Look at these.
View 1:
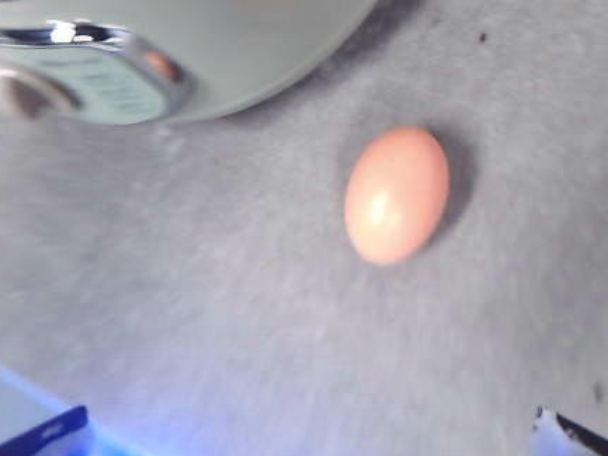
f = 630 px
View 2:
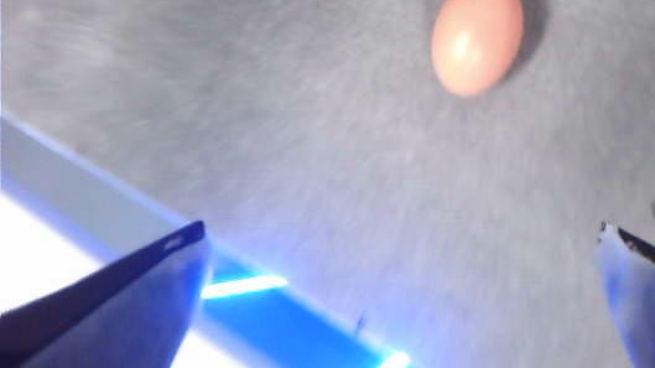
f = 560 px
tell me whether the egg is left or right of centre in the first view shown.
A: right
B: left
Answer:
A
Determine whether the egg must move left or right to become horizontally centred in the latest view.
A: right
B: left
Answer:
B
